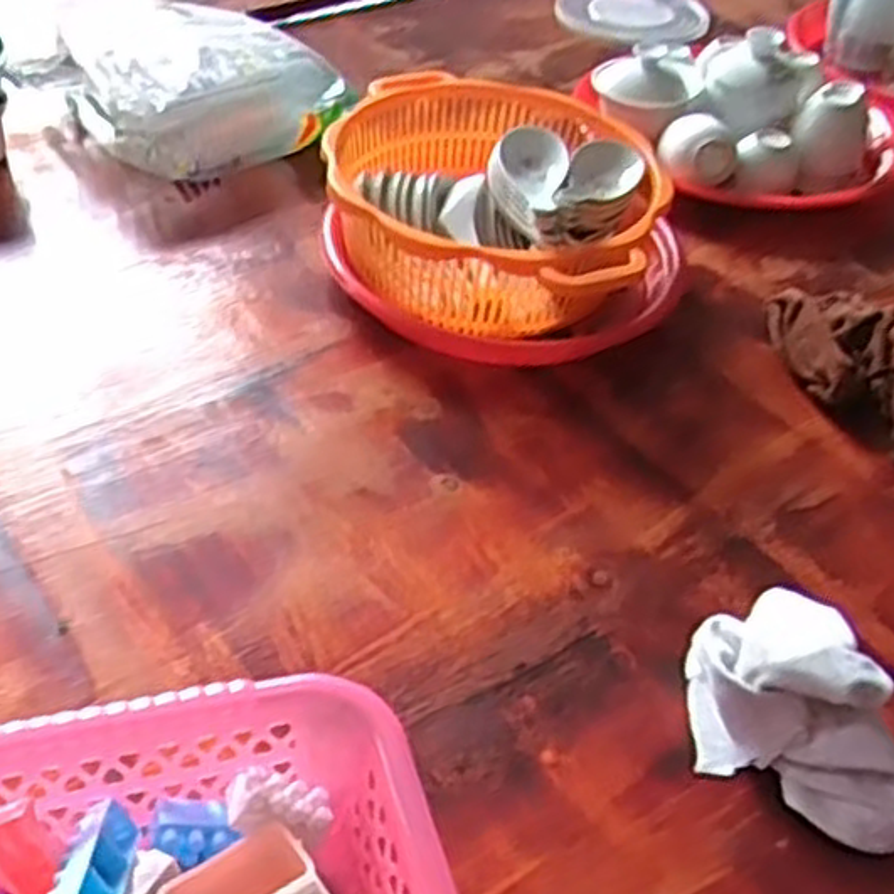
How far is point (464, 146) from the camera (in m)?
0.689
